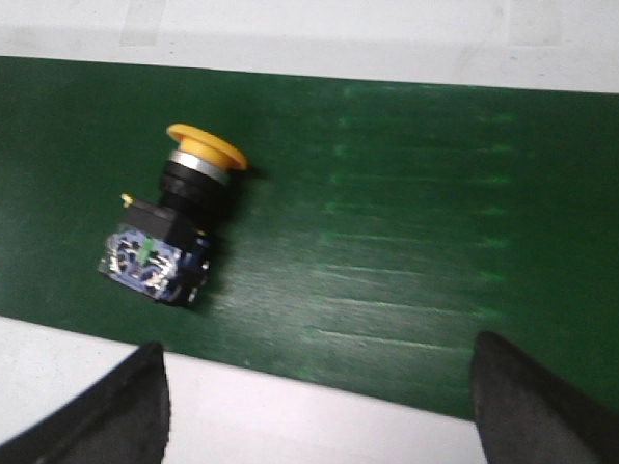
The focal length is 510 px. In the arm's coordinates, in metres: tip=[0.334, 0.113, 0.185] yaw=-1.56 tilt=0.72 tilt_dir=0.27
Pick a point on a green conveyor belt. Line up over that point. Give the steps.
Green conveyor belt: pixel (407, 218)
Spot straight below the gripper: (385, 394)
Error right in the picture ~ 0.016 m
Error up in the picture ~ 0.076 m
Picture right, in the arm's axes = (cos(yaw), sin(yaw)) = (cos(-1.56), sin(-1.56)) = (0.011, -1.000)
Picture up, in the arm's axes = (-sin(yaw), cos(yaw)) = (1.000, 0.011)
Move = error right * picture right + error up * picture up = 0.016 * (0.011, -1.000) + 0.076 * (1.000, 0.011) = (0.076, -0.015) m
New position = tip + move = (0.334, 0.113) + (0.076, -0.015) = (0.410, 0.098) m
Distance to move = sqrt(0.076**2 + (-0.015)**2) = 0.077 m
Lined up to begin with (within 0.02 m)? 0.077 >= 0.02, so no
